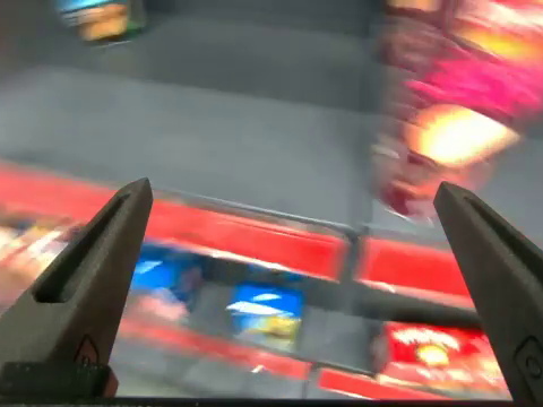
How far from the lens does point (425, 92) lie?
21.2cm

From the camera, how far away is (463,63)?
0.624 feet

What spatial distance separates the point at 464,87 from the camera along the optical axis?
0.20 m

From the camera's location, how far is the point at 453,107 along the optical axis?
206mm

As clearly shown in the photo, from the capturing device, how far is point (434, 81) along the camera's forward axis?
20.6 cm
